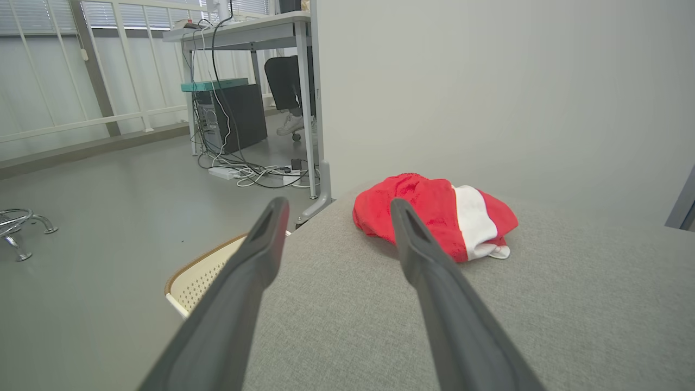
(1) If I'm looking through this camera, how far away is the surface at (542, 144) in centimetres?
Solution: 65 cm.
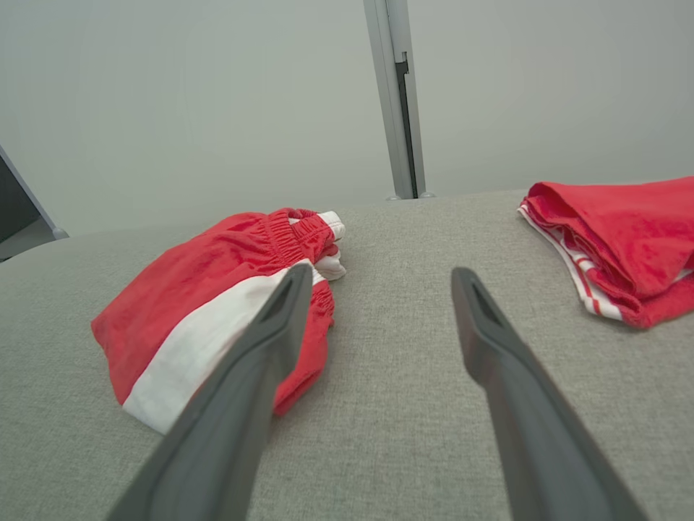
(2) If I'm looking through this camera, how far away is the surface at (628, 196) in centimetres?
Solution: 25 cm.
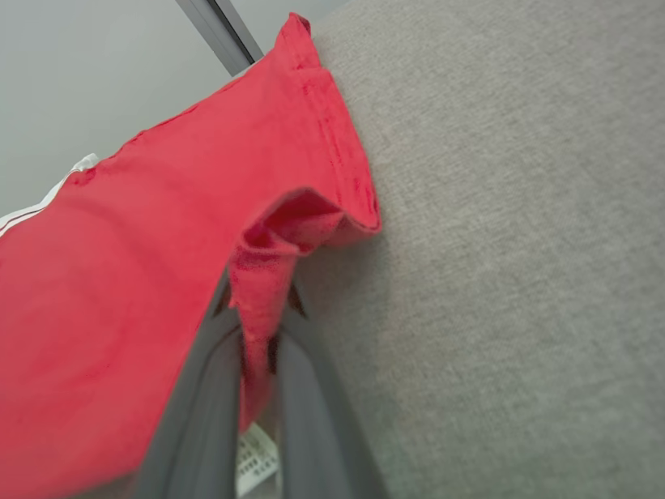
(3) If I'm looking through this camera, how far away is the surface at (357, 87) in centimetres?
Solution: 22 cm.
